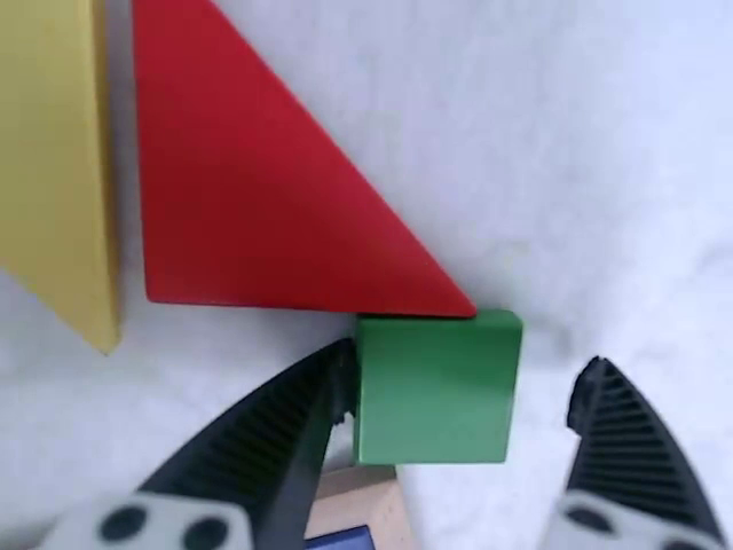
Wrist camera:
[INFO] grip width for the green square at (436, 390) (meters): 0.035
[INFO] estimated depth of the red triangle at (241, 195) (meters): 0.106
